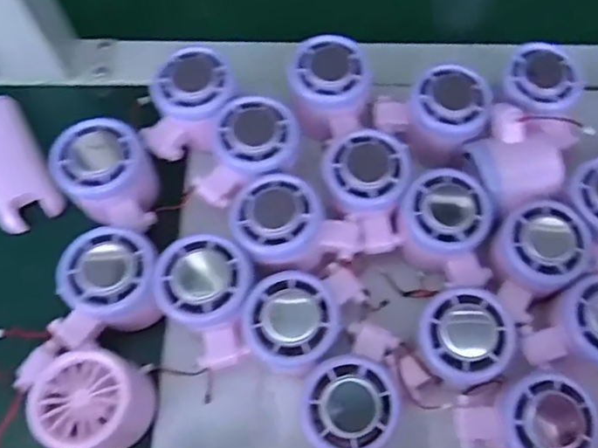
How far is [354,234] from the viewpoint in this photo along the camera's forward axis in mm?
377

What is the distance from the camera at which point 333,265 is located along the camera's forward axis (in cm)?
37.8

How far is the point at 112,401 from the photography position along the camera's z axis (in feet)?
1.11

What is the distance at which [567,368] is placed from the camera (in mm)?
356

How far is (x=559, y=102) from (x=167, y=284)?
0.28 metres

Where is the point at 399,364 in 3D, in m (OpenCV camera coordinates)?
(0.060, 0.084, 0.351)

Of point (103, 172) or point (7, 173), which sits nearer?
point (103, 172)

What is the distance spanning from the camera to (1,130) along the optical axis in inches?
18.01

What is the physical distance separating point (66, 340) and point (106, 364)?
0.145ft

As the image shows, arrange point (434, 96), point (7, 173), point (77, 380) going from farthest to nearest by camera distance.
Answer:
point (7, 173) → point (434, 96) → point (77, 380)

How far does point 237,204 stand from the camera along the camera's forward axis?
37.3cm

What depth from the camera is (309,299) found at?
34.6cm

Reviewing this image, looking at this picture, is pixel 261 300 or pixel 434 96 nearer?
pixel 261 300

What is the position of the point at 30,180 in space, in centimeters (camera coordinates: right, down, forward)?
(-18.8, -3.1, 44.3)

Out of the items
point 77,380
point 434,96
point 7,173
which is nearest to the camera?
point 77,380

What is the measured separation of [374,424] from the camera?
319 mm

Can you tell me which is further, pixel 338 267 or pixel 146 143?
pixel 146 143

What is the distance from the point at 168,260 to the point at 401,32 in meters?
0.67

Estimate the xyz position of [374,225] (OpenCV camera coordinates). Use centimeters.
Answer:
(4.9, 0.1, 38.4)

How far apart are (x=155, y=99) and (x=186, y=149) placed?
43mm

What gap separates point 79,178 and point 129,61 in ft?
0.47

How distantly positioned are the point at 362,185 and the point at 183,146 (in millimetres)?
134

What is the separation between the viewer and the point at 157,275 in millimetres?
355
